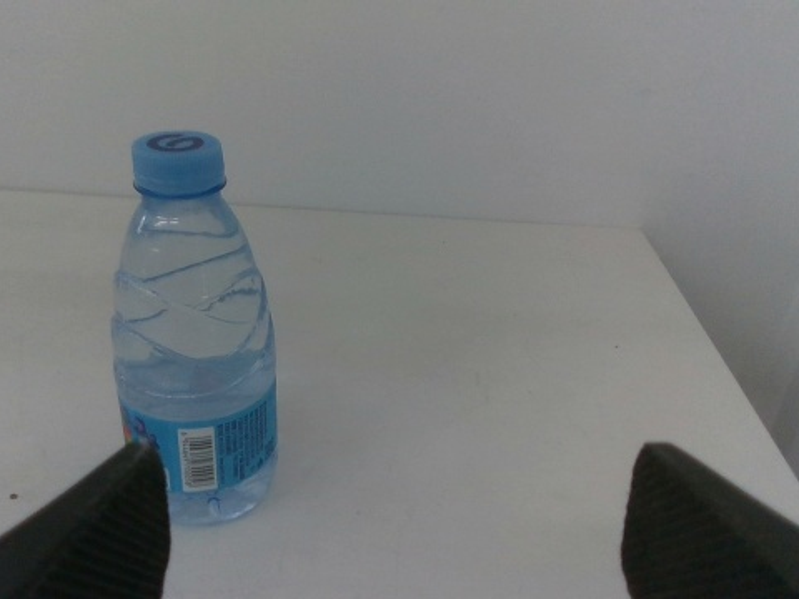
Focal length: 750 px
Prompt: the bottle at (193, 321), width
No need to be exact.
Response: 6 cm, roughly.

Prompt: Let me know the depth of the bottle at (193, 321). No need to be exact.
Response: The camera is 29 cm from the bottle at (193, 321).

